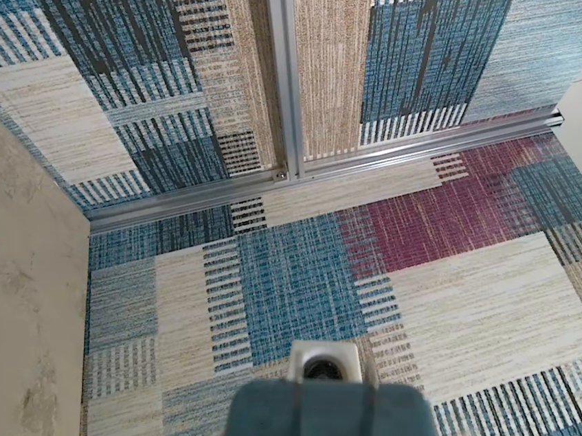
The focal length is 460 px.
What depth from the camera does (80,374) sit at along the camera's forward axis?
2.423ft

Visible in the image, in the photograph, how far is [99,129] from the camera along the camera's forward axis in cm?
68.8

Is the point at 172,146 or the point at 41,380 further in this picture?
the point at 172,146

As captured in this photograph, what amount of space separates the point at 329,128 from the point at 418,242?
0.250 meters

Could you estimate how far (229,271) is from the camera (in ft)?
2.755

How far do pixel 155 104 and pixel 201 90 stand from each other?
6.8 centimetres

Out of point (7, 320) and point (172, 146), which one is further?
point (172, 146)

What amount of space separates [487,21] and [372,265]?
42.2cm

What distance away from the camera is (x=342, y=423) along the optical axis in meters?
0.086

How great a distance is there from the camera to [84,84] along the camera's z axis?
1.982ft

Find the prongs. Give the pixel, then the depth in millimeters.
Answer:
(370, 410), 87 millimeters

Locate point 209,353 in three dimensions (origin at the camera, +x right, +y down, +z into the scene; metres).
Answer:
(-0.124, 0.196, 0.791)

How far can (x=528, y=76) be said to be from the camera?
2.515 feet

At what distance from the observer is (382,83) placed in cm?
71.1

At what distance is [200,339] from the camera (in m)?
0.801

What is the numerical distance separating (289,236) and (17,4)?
521 millimetres

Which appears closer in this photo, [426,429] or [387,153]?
[426,429]

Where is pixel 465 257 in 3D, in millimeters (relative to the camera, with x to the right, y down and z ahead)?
(310, 62, 805)
